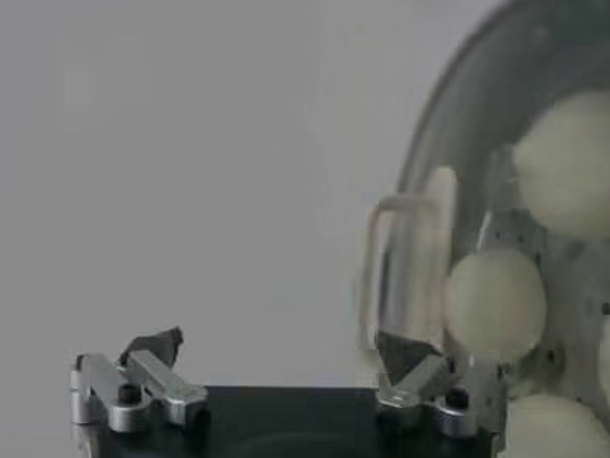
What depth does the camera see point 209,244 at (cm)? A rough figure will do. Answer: 58 cm
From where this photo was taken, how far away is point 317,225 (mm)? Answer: 592 mm
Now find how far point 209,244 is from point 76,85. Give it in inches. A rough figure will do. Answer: 10 in
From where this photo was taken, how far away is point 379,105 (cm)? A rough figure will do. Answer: 60 cm
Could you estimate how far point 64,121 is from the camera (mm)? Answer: 563 mm
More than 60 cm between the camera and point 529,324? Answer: no
